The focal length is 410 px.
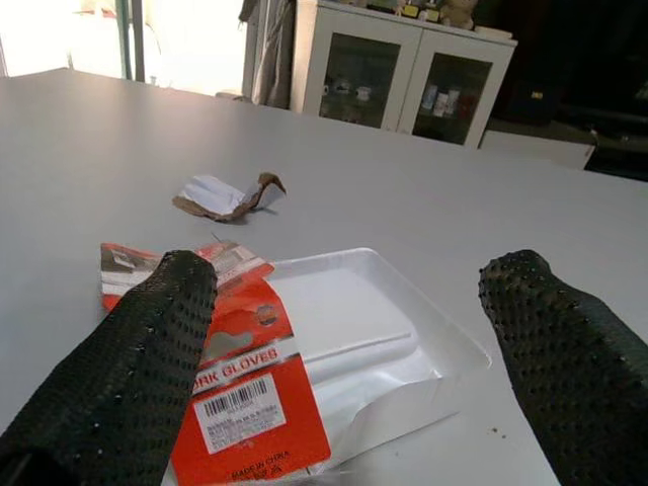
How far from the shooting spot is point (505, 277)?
0.299ft

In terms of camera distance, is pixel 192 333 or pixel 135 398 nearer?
pixel 135 398

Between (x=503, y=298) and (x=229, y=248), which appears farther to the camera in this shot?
(x=229, y=248)

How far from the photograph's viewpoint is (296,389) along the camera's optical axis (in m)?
0.161

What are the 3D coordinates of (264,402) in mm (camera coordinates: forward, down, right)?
(155, 62, -23)

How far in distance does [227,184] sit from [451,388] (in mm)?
263

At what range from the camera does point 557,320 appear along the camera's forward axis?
0.242 feet

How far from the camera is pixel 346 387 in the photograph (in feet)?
0.632

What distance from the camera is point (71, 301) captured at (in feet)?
0.699

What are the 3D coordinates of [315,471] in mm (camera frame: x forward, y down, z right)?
(156, 88, -4)

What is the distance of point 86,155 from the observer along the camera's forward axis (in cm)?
37.6

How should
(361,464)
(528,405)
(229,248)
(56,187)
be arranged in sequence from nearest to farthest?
1. (528,405)
2. (361,464)
3. (229,248)
4. (56,187)

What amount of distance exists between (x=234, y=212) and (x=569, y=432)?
0.286 m

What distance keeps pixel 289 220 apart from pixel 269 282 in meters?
0.113

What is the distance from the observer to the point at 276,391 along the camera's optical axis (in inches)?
6.20

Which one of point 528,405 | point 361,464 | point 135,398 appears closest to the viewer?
point 135,398

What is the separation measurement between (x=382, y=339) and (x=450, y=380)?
1.55 inches

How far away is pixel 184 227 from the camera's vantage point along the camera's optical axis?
0.299 metres

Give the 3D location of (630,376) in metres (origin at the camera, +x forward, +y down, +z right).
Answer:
(0.059, 0.020, 0.044)

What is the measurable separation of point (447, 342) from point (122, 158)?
0.331m

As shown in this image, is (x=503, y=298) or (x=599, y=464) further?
(x=503, y=298)

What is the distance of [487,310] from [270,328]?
0.293 feet

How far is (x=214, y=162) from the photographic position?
16.36 inches
